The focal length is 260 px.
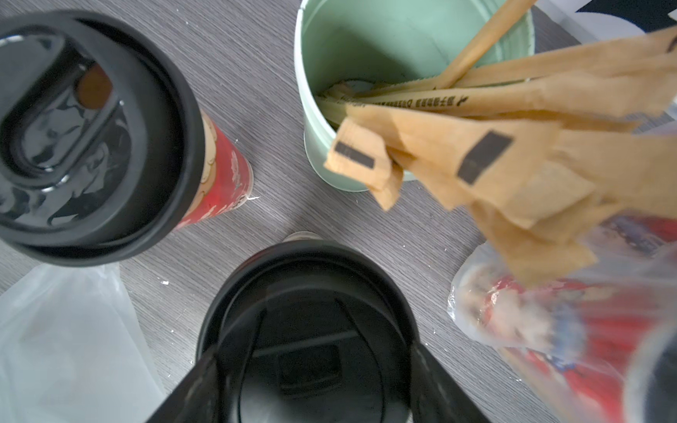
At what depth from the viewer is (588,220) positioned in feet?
0.194

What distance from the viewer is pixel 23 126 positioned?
0.261 feet

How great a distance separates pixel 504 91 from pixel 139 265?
315 mm

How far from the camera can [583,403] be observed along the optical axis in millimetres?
147

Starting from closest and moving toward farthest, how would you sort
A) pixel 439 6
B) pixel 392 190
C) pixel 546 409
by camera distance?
pixel 392 190, pixel 439 6, pixel 546 409

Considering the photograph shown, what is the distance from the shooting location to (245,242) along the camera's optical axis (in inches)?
10.22

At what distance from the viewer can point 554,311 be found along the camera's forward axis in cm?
16.9

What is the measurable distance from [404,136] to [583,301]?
15.8cm

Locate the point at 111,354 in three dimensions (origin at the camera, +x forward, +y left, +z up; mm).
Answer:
(249, 231, -136)

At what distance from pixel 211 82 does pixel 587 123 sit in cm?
28.2

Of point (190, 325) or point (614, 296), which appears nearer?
point (614, 296)

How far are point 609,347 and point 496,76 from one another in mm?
132

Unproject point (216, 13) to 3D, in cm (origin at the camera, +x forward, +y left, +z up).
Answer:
(25.1, 12.3, 18.6)

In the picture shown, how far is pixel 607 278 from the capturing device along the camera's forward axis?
15.6 centimetres

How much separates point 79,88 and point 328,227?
0.208 m

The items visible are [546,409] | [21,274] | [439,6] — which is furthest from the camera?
[546,409]

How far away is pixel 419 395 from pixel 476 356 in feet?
0.833

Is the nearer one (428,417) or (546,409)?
(428,417)

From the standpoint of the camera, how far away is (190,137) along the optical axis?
95 mm

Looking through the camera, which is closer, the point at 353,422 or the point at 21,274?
the point at 353,422

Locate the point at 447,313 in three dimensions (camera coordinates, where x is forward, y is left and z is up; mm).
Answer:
(284, -113, -99)

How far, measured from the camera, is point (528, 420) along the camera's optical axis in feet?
0.980

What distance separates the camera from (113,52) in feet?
0.259
